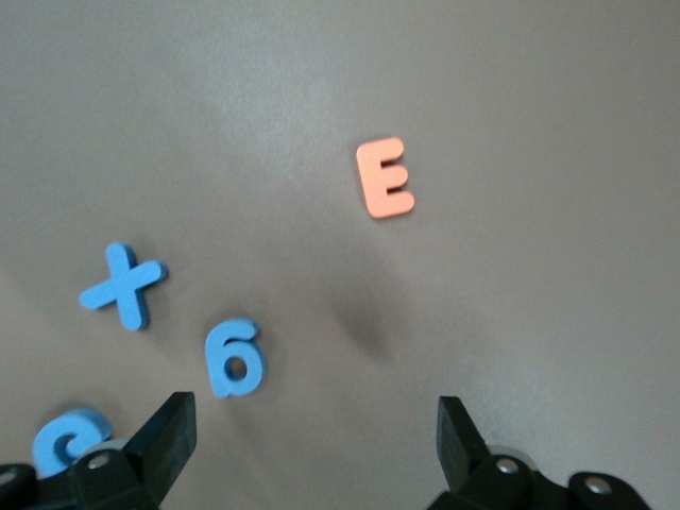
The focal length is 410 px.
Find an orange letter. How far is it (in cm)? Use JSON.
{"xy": [378, 180], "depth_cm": 17.6}
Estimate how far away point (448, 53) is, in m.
0.181
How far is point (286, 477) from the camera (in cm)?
19.1
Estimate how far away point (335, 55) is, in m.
0.181
